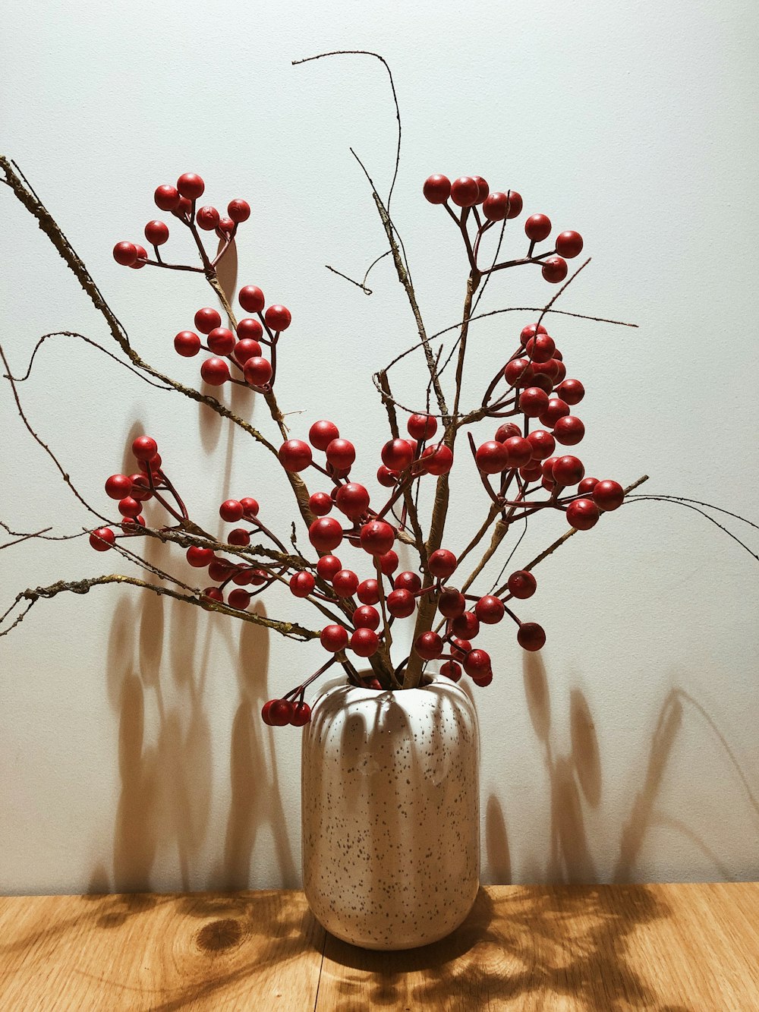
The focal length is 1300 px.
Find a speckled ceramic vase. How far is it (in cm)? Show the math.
Position in the image: (392, 814)
Edge pixels: (388, 947), (394, 692)
Size in pixels = sqrt((394 - 388)**2 + (947 - 692)**2) = 255 px
Real size ~ 17.2 cm
Depth = focal length * real size / size in pixels = 1300 * 17.2 / 255 = 87.7 cm
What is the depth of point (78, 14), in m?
1.00
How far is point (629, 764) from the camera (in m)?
1.02
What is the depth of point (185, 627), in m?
1.01
